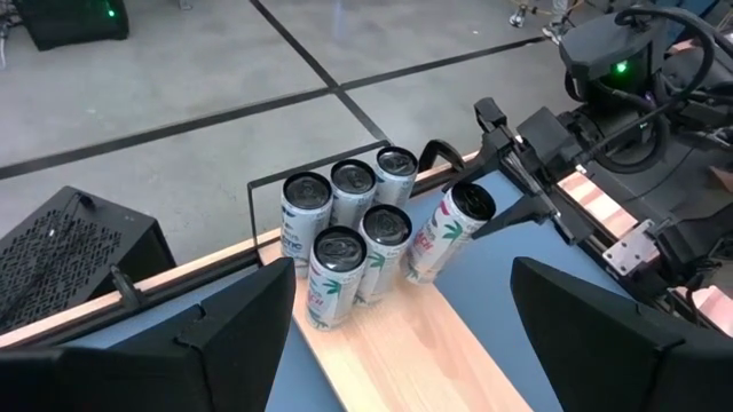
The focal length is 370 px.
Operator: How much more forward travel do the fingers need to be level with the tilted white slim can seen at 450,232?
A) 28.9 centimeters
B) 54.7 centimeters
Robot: A)
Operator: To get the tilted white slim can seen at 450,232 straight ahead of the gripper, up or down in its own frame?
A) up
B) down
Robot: B)
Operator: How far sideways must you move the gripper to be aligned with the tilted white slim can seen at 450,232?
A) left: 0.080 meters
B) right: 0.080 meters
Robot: B)
